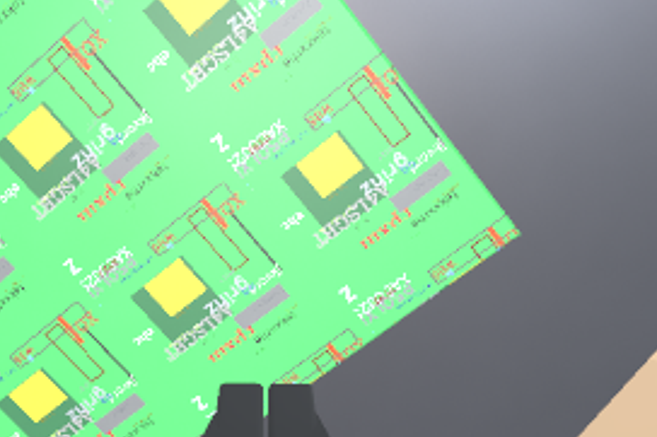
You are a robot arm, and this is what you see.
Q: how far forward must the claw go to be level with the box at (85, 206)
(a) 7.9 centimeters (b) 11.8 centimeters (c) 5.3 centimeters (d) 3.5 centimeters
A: (a)
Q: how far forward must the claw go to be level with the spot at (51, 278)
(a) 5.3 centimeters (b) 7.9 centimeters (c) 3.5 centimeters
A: (b)
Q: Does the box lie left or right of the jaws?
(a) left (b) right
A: (a)
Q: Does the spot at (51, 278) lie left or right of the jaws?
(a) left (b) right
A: (a)
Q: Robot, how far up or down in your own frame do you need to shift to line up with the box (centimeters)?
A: 1.4 centimeters up
